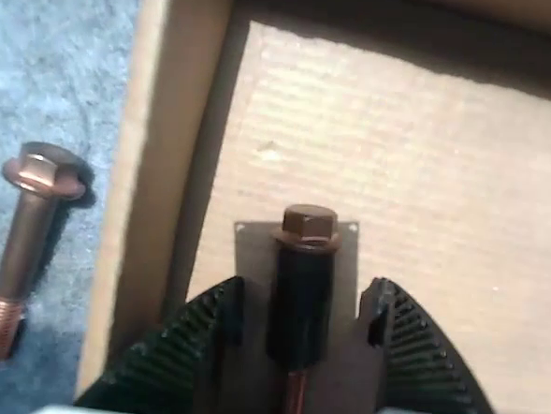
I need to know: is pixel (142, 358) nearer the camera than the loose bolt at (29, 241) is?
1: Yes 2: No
1

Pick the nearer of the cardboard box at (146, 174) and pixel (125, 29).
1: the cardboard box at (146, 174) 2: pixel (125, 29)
1

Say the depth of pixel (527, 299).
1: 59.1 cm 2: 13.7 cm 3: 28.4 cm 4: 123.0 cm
2

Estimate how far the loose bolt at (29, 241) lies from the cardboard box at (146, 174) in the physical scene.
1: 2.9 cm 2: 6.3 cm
2

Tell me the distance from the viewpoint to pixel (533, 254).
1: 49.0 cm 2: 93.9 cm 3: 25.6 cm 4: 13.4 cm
4

